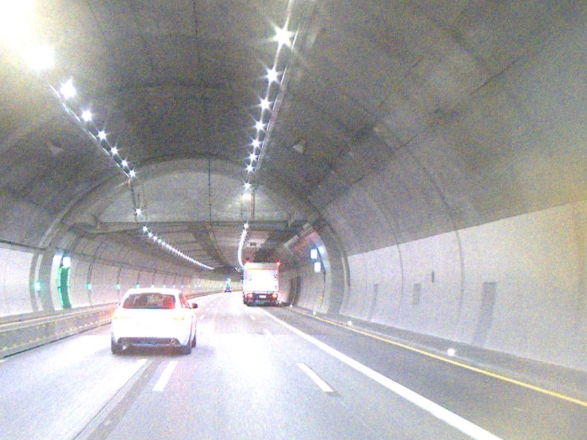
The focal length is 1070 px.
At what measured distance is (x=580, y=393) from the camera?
15758 millimetres

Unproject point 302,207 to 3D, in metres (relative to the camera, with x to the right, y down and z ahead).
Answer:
(0.50, -0.66, 59.98)

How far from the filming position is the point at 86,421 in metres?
11.9

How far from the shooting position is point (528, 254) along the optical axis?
2425 centimetres

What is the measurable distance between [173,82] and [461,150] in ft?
48.3

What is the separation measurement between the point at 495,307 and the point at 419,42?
290 inches

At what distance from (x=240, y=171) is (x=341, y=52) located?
33.4m

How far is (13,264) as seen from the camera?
50607 millimetres

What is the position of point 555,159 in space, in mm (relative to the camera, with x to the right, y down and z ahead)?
(4969, -1083, 20790)

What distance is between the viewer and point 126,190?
62.6 metres

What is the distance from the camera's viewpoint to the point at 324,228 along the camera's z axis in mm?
60138

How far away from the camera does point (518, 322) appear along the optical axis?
24.4 metres

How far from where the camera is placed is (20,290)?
52.9 m

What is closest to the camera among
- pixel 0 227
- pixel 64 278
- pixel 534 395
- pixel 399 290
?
pixel 534 395

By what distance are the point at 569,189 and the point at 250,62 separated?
14.1m

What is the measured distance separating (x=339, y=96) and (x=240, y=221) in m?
36.6

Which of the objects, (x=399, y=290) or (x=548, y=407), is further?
(x=399, y=290)

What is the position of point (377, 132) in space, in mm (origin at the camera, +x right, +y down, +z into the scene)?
(2479, -2440, 31931)

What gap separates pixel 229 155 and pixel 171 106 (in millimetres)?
14275

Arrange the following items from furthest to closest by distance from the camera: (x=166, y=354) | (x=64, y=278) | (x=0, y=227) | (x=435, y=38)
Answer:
1. (x=64, y=278)
2. (x=0, y=227)
3. (x=166, y=354)
4. (x=435, y=38)

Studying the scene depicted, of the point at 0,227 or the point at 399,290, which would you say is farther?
the point at 0,227

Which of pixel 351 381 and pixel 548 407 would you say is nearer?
pixel 548 407

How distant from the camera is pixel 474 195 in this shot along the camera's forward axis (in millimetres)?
27466
